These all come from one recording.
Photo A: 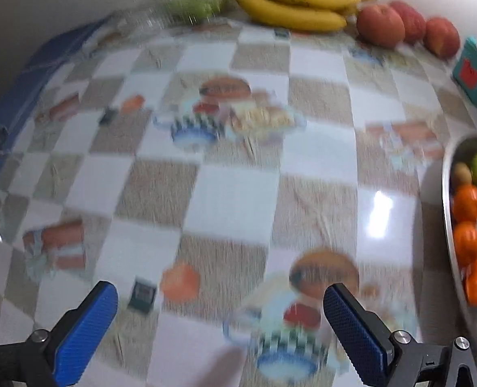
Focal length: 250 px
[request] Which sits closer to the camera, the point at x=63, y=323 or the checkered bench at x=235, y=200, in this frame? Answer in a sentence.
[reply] Checking the point at x=63, y=323 against the checkered bench at x=235, y=200, the one with less depth is the point at x=63, y=323.
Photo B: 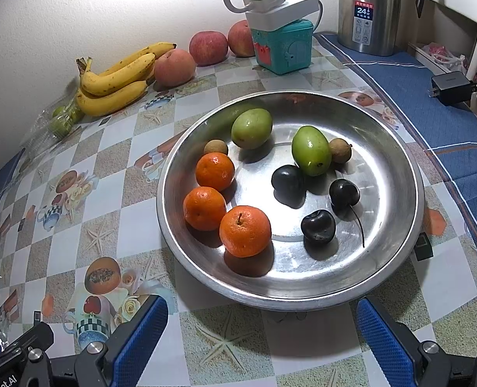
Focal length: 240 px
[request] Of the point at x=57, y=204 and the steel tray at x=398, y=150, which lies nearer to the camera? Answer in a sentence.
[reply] Between the point at x=57, y=204 and the steel tray at x=398, y=150, the one that comes first in depth is the steel tray at x=398, y=150.
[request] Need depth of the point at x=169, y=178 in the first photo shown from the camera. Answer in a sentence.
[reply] From where the picture was taken, the point at x=169, y=178 in the first photo shown is about 20.4 cm away.
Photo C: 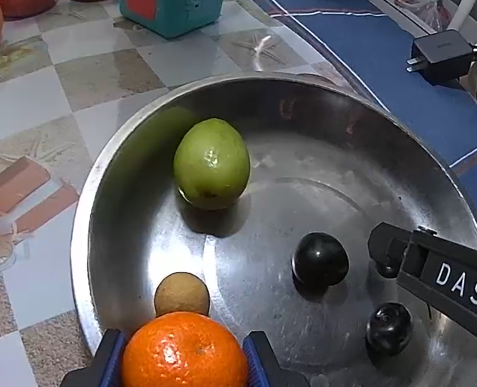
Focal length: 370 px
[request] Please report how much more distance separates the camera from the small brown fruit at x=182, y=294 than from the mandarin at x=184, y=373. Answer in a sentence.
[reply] The small brown fruit at x=182, y=294 sits deeper in the scene than the mandarin at x=184, y=373, by 5.6 cm.
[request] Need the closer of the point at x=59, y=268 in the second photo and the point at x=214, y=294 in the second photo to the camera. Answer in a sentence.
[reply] The point at x=59, y=268 in the second photo and the point at x=214, y=294 in the second photo differ in depth, and the closer of them is the point at x=214, y=294 in the second photo.
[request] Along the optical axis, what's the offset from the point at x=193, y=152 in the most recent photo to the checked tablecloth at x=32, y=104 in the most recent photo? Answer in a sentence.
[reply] Compared with the point at x=193, y=152 in the most recent photo, the checked tablecloth at x=32, y=104 in the most recent photo is farther from the lens by 3.6 cm.
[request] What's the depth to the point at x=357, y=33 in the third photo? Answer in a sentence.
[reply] The camera's distance to the point at x=357, y=33 in the third photo comes out to 37.0 cm.
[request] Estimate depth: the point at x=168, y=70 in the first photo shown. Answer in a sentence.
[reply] The distance from the camera to the point at x=168, y=70 in the first photo shown is 26.5 cm.
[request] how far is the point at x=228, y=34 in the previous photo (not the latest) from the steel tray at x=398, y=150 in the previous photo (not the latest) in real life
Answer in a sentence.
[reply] A straight line from the steel tray at x=398, y=150 in the previous photo (not the latest) to the point at x=228, y=34 in the previous photo (not the latest) would be 37.0 cm long.
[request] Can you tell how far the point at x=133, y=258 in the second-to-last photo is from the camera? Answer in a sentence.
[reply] The distance between the lens and the point at x=133, y=258 in the second-to-last photo is 20.8 cm.
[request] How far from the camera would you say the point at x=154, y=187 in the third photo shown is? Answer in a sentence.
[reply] The point at x=154, y=187 in the third photo shown is at a depth of 18.6 cm.
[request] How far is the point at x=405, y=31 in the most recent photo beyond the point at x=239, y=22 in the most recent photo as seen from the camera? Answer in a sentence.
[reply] The depth gap between the point at x=239, y=22 in the most recent photo and the farther point at x=405, y=31 in the most recent photo is 10.3 cm.
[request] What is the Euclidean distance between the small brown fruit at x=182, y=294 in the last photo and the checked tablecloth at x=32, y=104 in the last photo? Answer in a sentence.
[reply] A string stretched from the small brown fruit at x=182, y=294 in the last photo to the checked tablecloth at x=32, y=104 in the last photo would measure 16.8 cm.
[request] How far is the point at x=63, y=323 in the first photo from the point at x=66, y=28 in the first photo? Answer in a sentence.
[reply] The distance from the point at x=63, y=323 in the first photo to the point at x=66, y=28 in the first photo is 70.3 cm.
